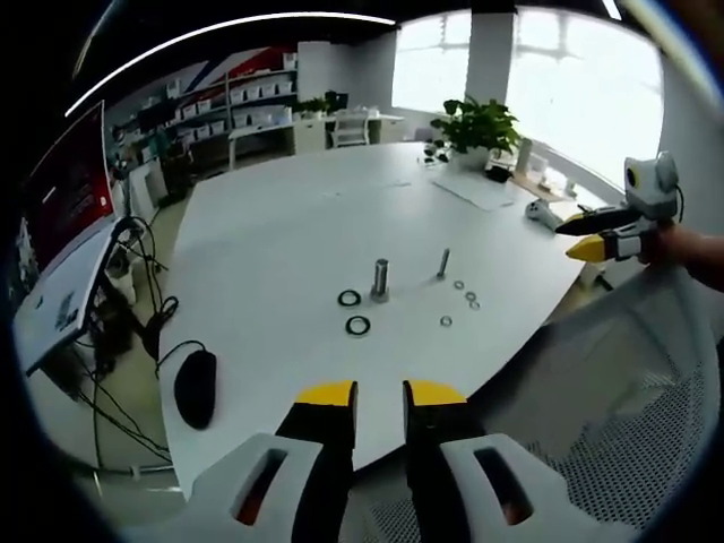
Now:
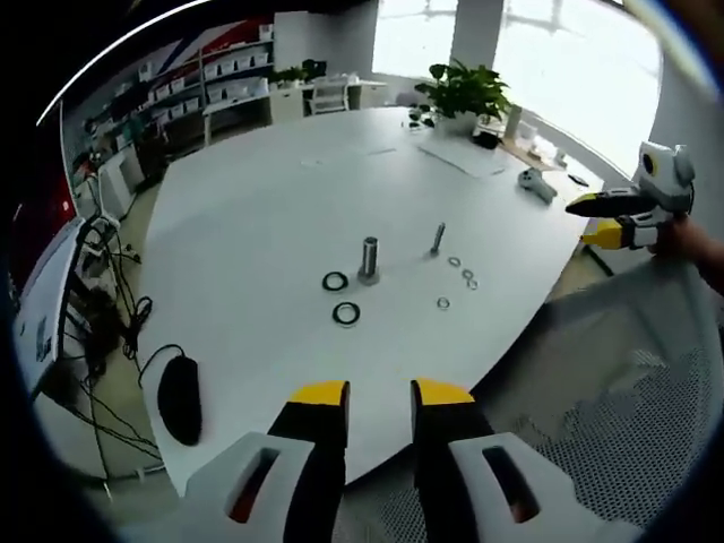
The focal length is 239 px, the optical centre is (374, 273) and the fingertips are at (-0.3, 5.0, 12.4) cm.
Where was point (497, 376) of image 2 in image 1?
[496, 387]
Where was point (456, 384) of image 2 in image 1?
[448, 384]
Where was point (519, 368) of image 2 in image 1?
[518, 381]
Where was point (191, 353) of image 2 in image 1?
[211, 349]
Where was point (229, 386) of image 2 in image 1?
[244, 380]
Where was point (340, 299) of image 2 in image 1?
[352, 314]
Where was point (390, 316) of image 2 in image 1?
[398, 330]
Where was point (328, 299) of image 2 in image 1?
[342, 313]
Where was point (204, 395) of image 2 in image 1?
[219, 385]
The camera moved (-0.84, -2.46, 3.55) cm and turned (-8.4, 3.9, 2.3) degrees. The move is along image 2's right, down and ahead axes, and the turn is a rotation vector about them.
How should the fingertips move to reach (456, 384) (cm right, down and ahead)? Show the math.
Match in image 1: (448, 384)
Lens distortion: too large to triangulate
Depth by eye ~ 24.4 cm
Right of the camera ~ 9.5 cm
Down from the camera ~ 12.8 cm
From the fingertips = (right, down, depth) - fingertips = (9.5, 12.8, 24.4) - (-0.3, 5.0, 12.4) = (9.8, 7.8, 12.0) cm
If I closed now, would that point be between the fingertips? no
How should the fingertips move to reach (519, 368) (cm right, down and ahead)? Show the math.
Match in image 1: (518, 381)
Lens distortion: too large to triangulate
Depth by eye ~ 25.5 cm
Right of the camera ~ 19.2 cm
Down from the camera ~ 12.5 cm
From the fingertips = (right, down, depth) - fingertips = (19.2, 12.5, 25.5) - (-0.3, 5.0, 12.4) = (19.5, 7.5, 13.1) cm
If I closed now, would that point be between the fingertips? no
